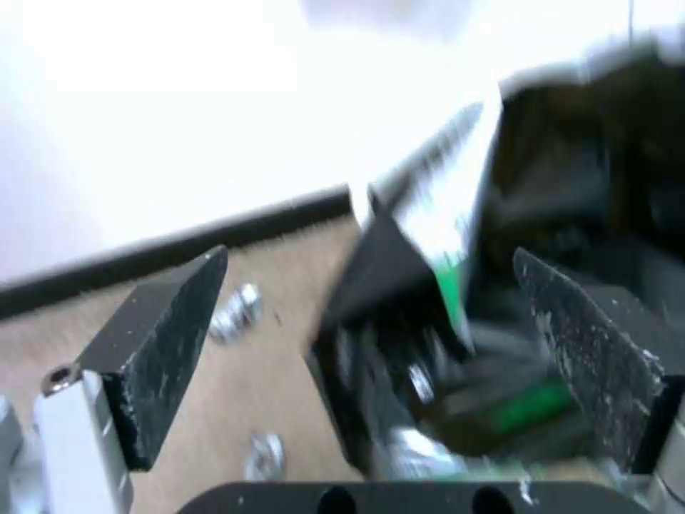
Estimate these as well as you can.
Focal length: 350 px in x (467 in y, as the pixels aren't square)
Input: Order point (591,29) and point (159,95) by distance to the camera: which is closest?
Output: Point (159,95).
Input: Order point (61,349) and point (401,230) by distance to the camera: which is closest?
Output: Point (401,230).
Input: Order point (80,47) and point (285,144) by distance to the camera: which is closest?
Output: Point (80,47).
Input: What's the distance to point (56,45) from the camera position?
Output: 43 cm.
